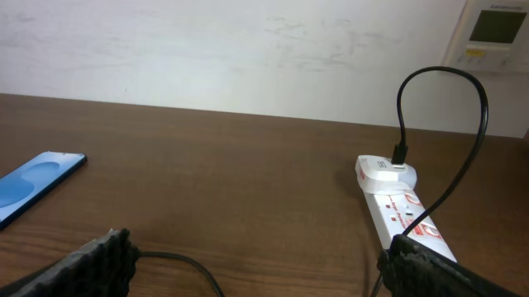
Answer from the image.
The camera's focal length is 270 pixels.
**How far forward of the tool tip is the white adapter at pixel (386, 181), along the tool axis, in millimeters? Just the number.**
224

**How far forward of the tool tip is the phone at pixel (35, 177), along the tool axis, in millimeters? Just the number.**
243

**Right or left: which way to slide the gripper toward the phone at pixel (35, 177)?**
left

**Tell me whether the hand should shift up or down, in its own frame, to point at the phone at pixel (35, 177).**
down

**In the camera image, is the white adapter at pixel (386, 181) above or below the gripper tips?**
above

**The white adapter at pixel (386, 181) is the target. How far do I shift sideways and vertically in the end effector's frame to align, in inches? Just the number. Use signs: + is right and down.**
[6, 4]

